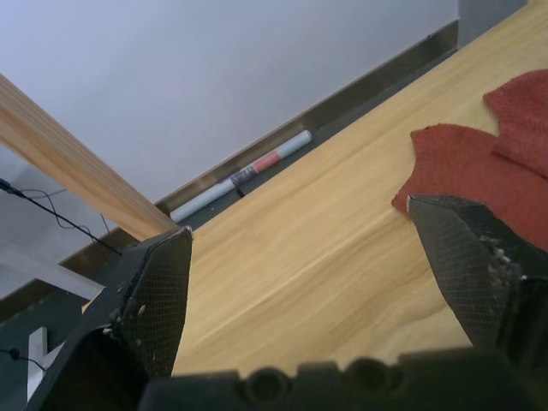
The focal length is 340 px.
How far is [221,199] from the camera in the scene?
1229 mm

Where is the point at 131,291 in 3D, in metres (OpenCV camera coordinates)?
(-0.029, 0.018, 0.067)

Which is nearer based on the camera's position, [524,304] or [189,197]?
[524,304]

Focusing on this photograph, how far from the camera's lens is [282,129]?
118.9cm

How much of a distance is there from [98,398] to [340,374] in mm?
50

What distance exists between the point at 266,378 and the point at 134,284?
1.27 inches

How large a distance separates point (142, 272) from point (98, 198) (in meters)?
0.26

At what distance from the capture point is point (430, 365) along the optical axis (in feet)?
0.18

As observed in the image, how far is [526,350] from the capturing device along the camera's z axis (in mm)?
64

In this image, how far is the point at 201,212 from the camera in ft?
4.02

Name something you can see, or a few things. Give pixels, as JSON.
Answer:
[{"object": "red socks", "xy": [479, 170]}]

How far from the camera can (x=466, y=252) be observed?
0.243 ft

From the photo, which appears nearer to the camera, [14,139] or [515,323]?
[515,323]

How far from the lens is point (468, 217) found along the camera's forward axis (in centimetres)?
7.6

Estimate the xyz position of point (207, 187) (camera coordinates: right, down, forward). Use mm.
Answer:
(-258, -57, 1249)

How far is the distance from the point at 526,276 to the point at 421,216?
1.60 inches

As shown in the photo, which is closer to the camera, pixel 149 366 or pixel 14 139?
pixel 149 366

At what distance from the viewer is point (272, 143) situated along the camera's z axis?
1.21 metres
